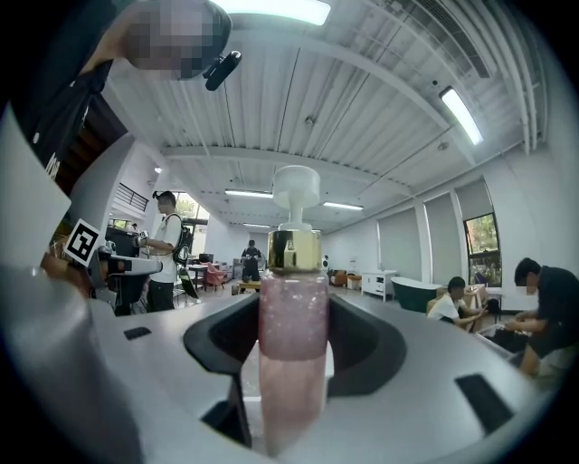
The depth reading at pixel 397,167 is 6.7 feet.
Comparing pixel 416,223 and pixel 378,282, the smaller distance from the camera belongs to pixel 416,223.
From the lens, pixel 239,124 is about 5.2 feet away.
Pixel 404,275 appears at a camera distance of 10.2 feet.
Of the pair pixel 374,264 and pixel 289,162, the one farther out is pixel 374,264.
